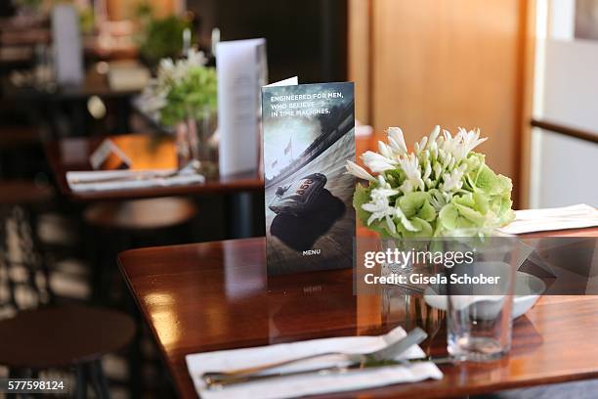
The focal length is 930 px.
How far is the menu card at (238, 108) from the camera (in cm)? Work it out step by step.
Edge pixels: (240, 39), (244, 173)
Physical span parallel to the image plane ~ 38.1 cm
Span in pixels = sqrt((244 - 240)**2 + (173 - 39)**2) = 134 px
Depth = focal length * physical span / span in pixels = 930 * 38.1 / 134 = 264.4 cm
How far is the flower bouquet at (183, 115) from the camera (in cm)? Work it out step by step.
Edge pixels: (201, 51), (201, 172)
Physical span parallel to the image plane ~ 36.9 cm
Span in pixels = 172 - 51 = 121 px
Depth = focal length * physical span / span in pixels = 930 * 36.9 / 121 = 283.6 cm
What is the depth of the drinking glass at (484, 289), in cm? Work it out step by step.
Edge pixels: (480, 232), (480, 361)
Physical span parallel to the image plane ~ 17.7 cm
Span in pixels = 361 - 232 = 129 px
Depth = focal length * physical span / span in pixels = 930 * 17.7 / 129 = 127.6 cm
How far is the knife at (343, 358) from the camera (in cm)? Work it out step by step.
Edge pixels: (203, 383), (455, 357)
Physical span parallel to the image plane ~ 33.0 cm
Span in pixels = sqrt((455 - 203)**2 + (383 - 357)**2) = 253 px
Depth = focal length * physical span / span in pixels = 930 * 33.0 / 253 = 121.3 cm
